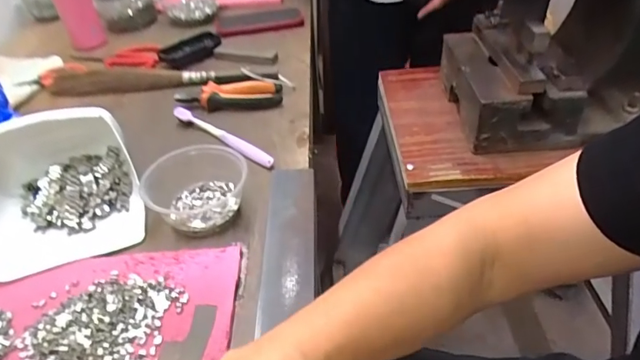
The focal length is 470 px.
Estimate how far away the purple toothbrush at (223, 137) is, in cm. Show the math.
Edges: (174, 108), (273, 164)
Physical size across the line of sight ≈ 14.8 cm
Apparent size = √((273 - 174)² + (164 - 108)²) = 114 px
Depth = focal length · physical size / apparent size = 470 · 14.8 / 114 = 61.0 cm
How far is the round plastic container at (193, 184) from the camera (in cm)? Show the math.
Edges: (139, 185), (244, 185)
Physical size across the line of sight ≈ 11.2 cm
Apparent size = 244 - 139 = 105 px
Depth = focal length · physical size / apparent size = 470 · 11.2 / 105 = 50.1 cm
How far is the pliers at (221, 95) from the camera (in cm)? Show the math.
Edges: (174, 97), (282, 94)
Physical size across the line of sight ≈ 15.7 cm
Apparent size = √((282 - 174)² + (97 - 94)²) = 108 px
Depth = focal length · physical size / apparent size = 470 · 15.7 / 108 = 68.3 cm
